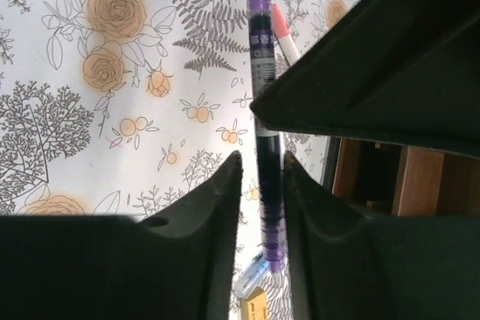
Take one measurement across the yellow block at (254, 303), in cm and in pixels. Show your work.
True span ≈ 2.4 cm
Opposite edges: (240, 303), (266, 303)
Span in the image = 266 - 240 = 26 px
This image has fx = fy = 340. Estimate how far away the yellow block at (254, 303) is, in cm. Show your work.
Distance = focal length * true span / span in the image = 340 * 2.4 / 26 = 31.4 cm
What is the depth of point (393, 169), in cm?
35.6
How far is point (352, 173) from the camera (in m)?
0.385
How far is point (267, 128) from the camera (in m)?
0.127
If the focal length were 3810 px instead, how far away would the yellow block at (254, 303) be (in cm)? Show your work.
Distance = focal length * true span / span in the image = 3810 * 2.4 / 26 = 351.7 cm
